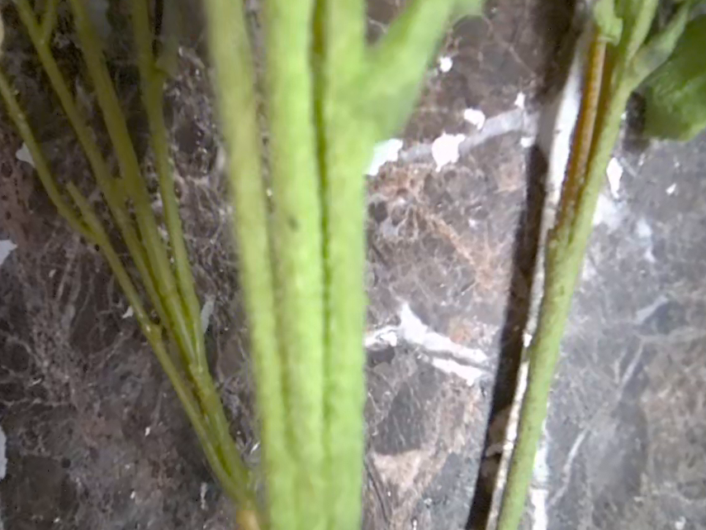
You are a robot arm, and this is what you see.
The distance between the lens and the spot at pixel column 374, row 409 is 16.7 cm.
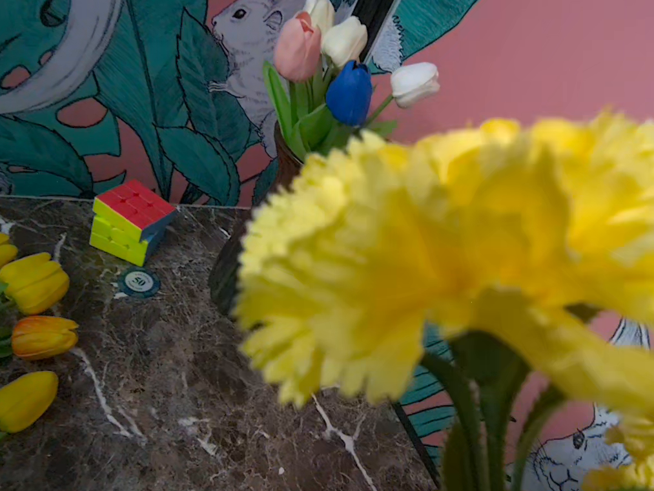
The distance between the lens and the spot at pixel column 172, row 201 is 68.3 cm.
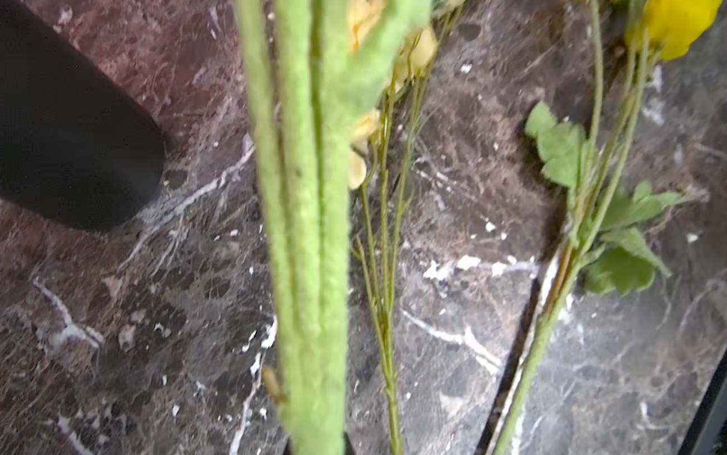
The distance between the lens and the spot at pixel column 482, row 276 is 27.0 cm.
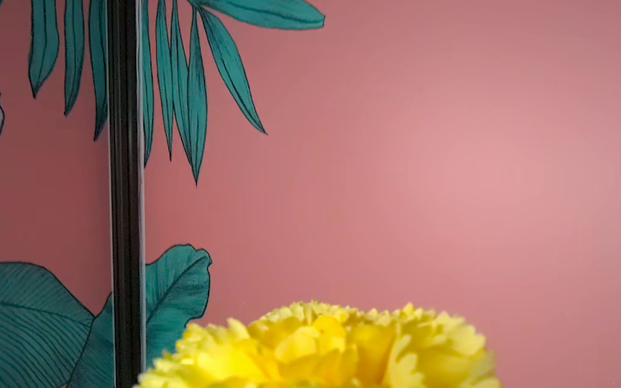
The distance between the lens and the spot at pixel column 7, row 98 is 54.8 cm.
